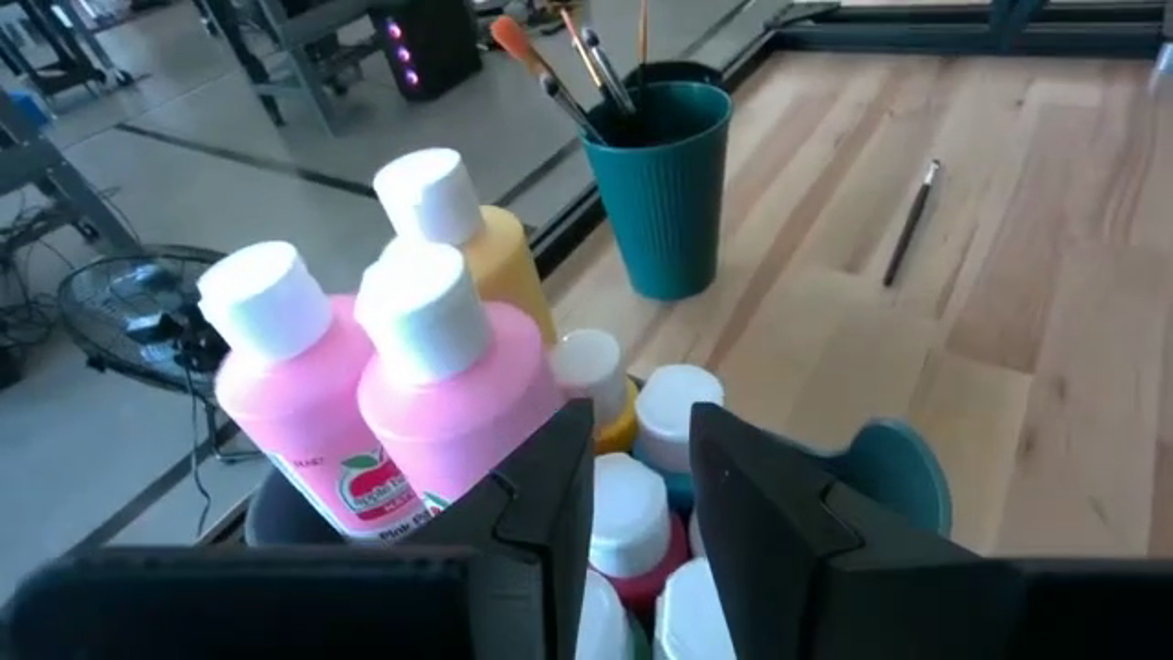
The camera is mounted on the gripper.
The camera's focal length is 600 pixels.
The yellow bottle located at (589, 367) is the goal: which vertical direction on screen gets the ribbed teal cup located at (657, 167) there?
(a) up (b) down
(b)
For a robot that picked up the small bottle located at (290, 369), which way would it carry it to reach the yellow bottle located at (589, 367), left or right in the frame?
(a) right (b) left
(a)
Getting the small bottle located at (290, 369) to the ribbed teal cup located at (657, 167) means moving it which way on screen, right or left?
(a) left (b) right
(b)
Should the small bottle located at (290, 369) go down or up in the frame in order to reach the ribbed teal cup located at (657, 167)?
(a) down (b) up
(b)
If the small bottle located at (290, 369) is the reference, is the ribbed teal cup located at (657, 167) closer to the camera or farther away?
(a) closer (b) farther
(b)
